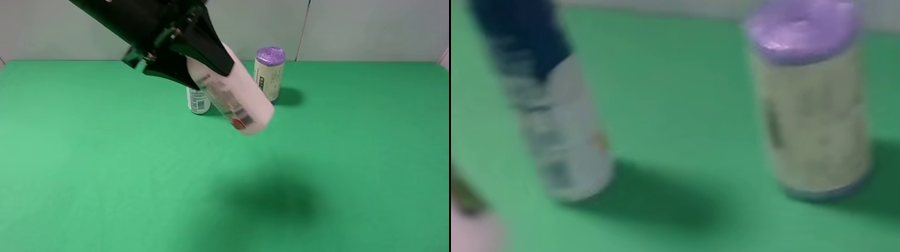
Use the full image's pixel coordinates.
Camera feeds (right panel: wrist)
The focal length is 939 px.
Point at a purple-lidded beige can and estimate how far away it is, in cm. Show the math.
Pixel: (810, 89)
Edge pixels: (758, 104), (864, 85)
Apparent size = √((864 - 758)² + (104 - 85)²) = 108 px
True size ≈ 5.8 cm
Distance from the camera = focal length · true size / apparent size = 939 · 5.8 / 108 = 50.4 cm
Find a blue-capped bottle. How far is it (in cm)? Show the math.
Pixel: (525, 60)
Edge pixels: (498, 76), (572, 47)
Apparent size = √((572 - 498)² + (76 - 47)²) = 79 px
True size ≈ 4.2 cm
Distance from the camera = focal length · true size / apparent size = 939 · 4.2 / 79 = 49.9 cm
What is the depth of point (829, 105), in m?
0.50
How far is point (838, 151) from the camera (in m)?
0.52
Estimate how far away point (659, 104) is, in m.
0.64
